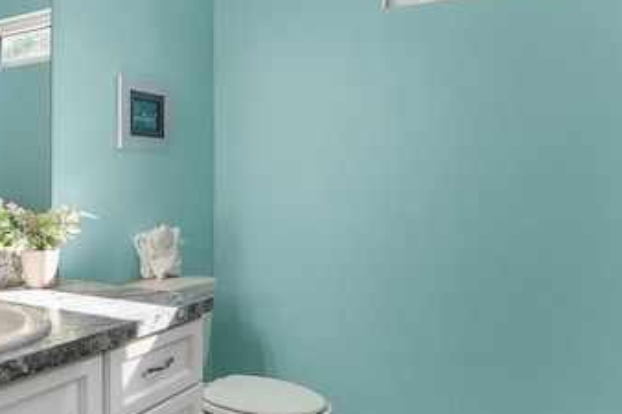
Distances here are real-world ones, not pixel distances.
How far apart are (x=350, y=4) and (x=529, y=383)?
1.53 meters

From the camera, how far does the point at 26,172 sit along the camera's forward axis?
5.67ft

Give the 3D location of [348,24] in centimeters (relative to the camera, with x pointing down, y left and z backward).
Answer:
(-74, -15, -245)

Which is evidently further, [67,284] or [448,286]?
[448,286]

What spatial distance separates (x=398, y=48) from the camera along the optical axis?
7.82ft

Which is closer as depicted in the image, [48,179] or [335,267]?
[48,179]

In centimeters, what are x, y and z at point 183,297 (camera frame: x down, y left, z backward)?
(23, 33, -156)

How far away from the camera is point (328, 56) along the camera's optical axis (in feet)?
8.16

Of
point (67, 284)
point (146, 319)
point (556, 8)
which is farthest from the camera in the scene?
point (556, 8)

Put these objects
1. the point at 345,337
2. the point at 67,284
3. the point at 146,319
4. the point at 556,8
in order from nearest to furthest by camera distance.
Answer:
the point at 146,319 < the point at 67,284 < the point at 556,8 < the point at 345,337

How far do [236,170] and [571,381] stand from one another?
1.46 m

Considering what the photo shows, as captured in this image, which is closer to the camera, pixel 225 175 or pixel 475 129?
pixel 475 129

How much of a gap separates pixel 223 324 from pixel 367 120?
1117 mm

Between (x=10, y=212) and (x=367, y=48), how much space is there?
4.87 feet

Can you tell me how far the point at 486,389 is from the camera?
7.83ft

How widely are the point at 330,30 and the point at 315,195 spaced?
685mm

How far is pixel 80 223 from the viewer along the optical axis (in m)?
1.98

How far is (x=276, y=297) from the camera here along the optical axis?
8.75ft

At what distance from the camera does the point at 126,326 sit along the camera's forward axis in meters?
1.27

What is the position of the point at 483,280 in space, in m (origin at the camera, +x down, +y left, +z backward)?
(0.25, -0.60, -2.36)

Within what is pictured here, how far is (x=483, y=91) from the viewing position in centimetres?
229

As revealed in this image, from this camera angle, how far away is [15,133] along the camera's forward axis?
1684 millimetres

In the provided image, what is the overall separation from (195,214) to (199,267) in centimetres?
24
